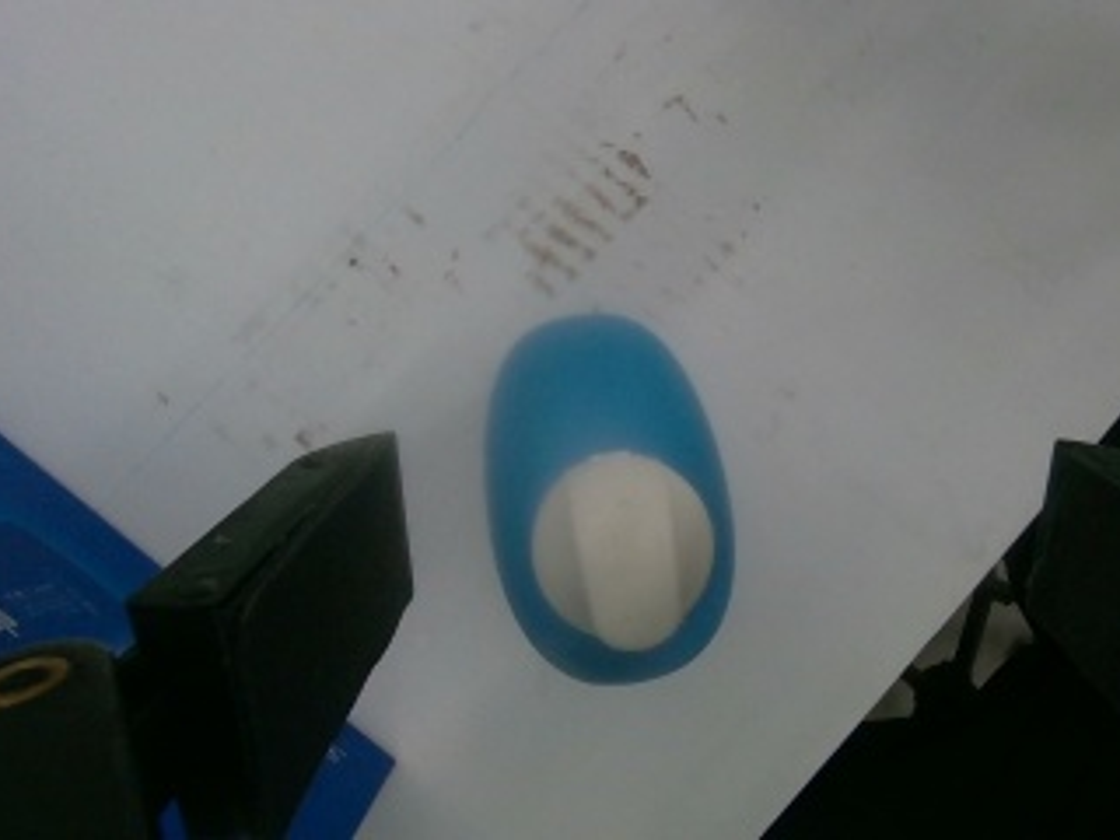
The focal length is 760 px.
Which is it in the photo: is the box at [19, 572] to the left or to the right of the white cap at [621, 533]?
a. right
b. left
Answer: b
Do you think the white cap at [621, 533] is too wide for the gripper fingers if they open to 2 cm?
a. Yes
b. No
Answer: a
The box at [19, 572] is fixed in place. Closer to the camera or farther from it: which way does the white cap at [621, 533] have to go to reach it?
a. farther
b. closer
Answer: a
